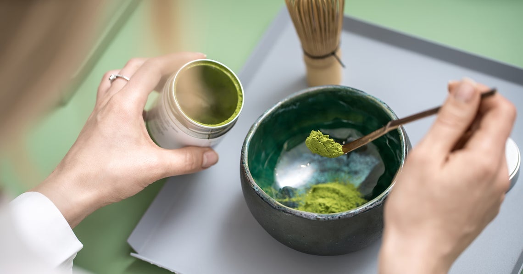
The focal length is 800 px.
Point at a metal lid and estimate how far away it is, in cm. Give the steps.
Location: (512, 161)
Endpoints: (511, 139), (511, 188)
Span in the image = 188 - 139 = 49 px
Physical span: about 3.6 cm
Depth = focal length * physical span / span in the image = 800 * 3.6 / 49 = 58.8 cm
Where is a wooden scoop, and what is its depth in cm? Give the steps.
Location: (397, 125)
Endpoints: (341, 147), (495, 88)
Span in the image = sqrt((495 - 341)^2 + (147 - 88)^2) = 165 px
Physical span: about 10.6 cm
Depth = focal length * physical span / span in the image = 800 * 10.6 / 165 = 51.4 cm
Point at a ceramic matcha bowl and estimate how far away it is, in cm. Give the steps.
Location: (304, 169)
Endpoints: (282, 243), (359, 90)
Span in the image = sqrt((359 - 282)^2 + (243 - 90)^2) = 171 px
Physical span: about 12.7 cm
Depth = focal length * physical span / span in the image = 800 * 12.7 / 171 = 59.4 cm
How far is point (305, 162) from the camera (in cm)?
62.7
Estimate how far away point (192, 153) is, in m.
0.579
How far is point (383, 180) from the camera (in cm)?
59.5
